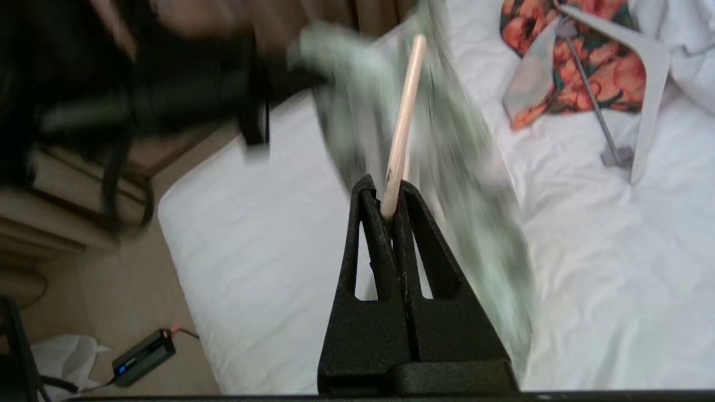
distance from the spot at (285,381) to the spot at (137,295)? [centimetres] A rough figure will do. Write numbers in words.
One hundred fifteen centimetres
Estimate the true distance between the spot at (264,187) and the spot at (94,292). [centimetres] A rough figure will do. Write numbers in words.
One hundred twenty-two centimetres
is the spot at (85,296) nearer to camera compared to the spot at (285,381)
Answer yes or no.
No
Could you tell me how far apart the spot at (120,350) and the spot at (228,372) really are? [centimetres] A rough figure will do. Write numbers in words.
One hundred centimetres
